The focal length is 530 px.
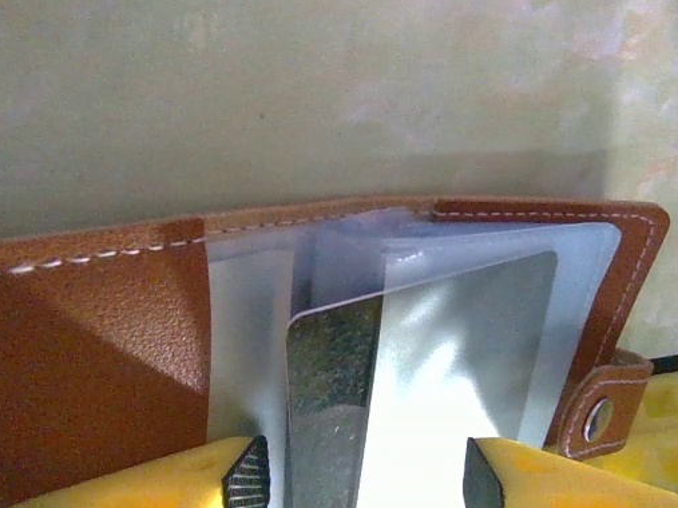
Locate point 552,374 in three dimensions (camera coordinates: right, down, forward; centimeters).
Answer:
(5.2, 3.0, 12.5)

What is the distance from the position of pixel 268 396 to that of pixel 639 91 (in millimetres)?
105

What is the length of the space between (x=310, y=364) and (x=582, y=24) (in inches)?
3.28

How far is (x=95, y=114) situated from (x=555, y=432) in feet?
0.42

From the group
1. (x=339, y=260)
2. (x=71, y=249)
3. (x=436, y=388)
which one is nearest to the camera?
(x=71, y=249)

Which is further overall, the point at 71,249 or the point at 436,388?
the point at 436,388

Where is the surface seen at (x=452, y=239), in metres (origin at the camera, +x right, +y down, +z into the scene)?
(0.020, -0.002, 0.090)

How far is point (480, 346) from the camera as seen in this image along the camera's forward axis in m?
0.11

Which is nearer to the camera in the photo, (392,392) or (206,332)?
(206,332)

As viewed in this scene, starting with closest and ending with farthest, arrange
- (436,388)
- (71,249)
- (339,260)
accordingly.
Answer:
(71,249) < (339,260) < (436,388)

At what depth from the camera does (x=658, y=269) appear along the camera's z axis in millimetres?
153

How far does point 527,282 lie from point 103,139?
0.269 ft

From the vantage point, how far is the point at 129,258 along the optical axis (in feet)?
0.23

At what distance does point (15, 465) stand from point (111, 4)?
60mm

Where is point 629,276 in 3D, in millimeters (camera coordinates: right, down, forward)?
(69, 5, 121)

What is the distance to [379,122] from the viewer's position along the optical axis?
3.45 inches

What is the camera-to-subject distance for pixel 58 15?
0.06 m

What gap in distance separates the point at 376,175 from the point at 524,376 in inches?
2.48

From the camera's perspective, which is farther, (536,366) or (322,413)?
(536,366)

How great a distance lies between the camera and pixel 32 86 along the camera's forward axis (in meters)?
0.06

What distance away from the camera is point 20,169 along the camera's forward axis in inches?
2.58

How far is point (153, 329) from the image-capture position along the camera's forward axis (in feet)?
0.24

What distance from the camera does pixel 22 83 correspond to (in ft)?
0.20
